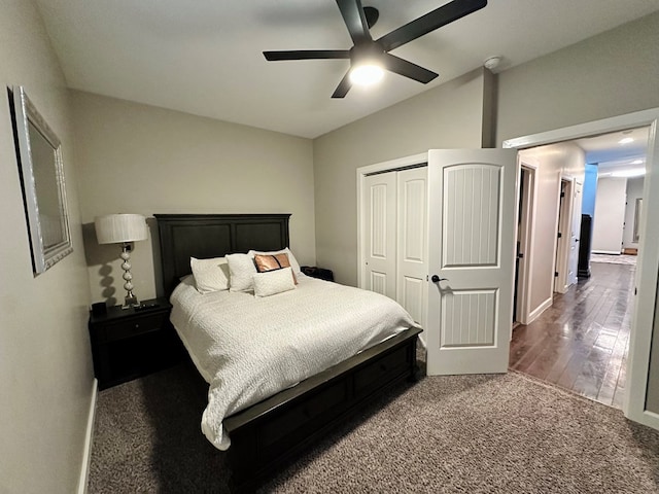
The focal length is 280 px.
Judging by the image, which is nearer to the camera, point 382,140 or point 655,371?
point 655,371

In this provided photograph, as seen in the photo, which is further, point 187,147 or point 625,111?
point 187,147

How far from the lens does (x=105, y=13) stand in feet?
5.47

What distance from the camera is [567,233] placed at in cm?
466

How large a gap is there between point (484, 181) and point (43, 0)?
10.2 ft

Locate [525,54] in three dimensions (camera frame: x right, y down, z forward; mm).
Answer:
(1554, -1530, 2182)

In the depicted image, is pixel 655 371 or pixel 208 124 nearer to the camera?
pixel 655 371

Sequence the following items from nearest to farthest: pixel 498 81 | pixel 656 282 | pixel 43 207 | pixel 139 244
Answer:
pixel 43 207, pixel 656 282, pixel 498 81, pixel 139 244

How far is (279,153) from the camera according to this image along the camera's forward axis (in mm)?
3910

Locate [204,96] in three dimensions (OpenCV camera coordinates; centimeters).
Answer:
(-125, -150, 274)

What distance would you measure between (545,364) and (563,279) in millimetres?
2986

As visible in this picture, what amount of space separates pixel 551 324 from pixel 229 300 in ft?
12.8

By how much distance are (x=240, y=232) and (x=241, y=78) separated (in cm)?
172

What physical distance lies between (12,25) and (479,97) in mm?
2947

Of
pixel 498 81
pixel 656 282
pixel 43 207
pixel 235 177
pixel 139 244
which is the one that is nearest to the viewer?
pixel 43 207

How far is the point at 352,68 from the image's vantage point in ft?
5.83

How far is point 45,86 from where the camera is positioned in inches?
64.9

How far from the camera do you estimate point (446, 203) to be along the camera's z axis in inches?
93.5

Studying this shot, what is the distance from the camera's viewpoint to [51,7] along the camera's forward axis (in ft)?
5.26

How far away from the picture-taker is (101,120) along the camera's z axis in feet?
8.79

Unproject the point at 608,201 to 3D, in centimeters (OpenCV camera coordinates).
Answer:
(867, -143, 857)

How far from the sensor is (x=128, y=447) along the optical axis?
5.75ft

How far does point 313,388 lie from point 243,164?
2.91m
